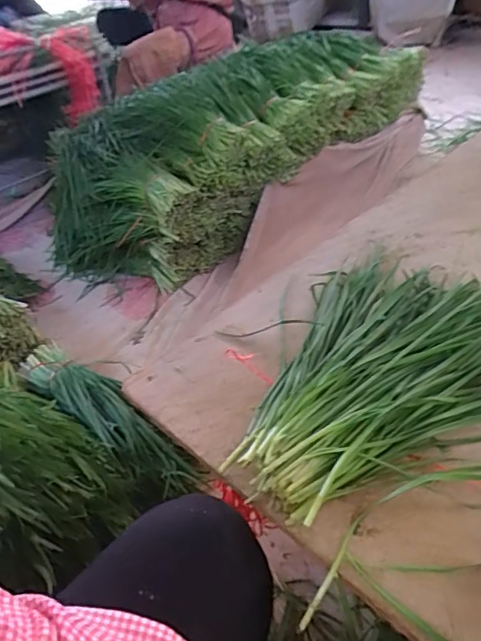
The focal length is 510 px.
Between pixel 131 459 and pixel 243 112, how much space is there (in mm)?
970

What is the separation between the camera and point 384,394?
48.9cm

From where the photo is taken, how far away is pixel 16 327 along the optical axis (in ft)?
3.689

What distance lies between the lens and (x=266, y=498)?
0.451 metres

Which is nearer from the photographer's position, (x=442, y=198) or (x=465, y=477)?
(x=465, y=477)

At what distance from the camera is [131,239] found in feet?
4.401

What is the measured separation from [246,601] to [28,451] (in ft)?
1.342

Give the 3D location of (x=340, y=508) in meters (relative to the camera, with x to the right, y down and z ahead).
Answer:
(0.088, 0.165, 0.444)

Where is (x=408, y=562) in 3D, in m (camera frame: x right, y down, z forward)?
(0.134, 0.193, 0.404)

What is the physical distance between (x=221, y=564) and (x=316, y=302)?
13.49 inches

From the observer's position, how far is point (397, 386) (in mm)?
496

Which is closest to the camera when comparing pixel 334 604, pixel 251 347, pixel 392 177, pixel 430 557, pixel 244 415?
pixel 430 557

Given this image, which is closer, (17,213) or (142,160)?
(142,160)

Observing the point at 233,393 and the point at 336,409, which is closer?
the point at 336,409

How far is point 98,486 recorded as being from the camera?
0.754 m

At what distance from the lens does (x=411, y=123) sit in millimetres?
1662

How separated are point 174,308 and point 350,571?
3.055 feet

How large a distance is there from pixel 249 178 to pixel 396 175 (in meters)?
0.598

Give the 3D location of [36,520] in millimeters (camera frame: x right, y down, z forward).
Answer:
(-259, 254, 644)

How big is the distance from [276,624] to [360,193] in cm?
122.0

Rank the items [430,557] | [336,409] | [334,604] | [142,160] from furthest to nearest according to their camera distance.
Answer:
1. [142,160]
2. [334,604]
3. [336,409]
4. [430,557]

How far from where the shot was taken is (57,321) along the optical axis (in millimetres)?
1306

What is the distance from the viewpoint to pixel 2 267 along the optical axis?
1322mm
